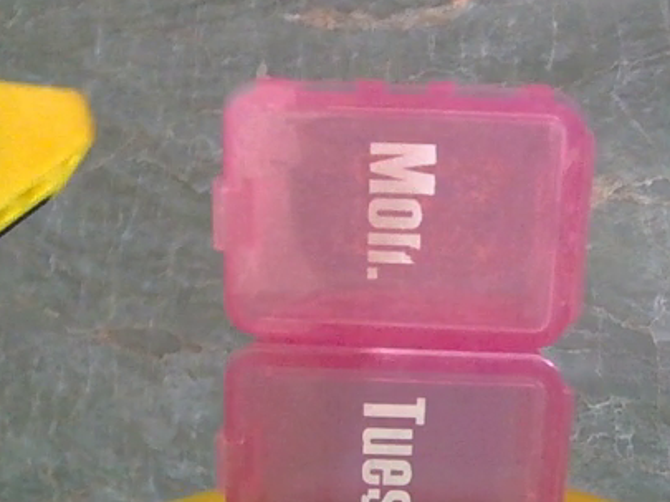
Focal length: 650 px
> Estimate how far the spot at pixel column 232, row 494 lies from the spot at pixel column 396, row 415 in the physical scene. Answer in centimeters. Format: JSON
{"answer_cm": 2.2}
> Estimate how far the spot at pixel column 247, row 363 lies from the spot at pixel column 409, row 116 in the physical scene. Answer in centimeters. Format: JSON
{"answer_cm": 3.2}
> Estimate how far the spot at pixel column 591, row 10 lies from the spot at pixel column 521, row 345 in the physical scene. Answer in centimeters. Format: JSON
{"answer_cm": 24.8}
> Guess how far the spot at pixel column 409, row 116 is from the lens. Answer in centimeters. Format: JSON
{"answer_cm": 6.7}
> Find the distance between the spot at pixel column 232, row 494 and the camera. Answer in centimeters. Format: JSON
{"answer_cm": 7.6}
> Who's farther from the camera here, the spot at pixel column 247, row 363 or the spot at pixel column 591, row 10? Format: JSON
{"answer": "spot at pixel column 591, row 10"}
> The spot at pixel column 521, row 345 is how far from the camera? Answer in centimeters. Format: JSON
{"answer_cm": 7.0}
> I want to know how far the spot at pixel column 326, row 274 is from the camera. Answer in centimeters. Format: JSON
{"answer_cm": 7.0}
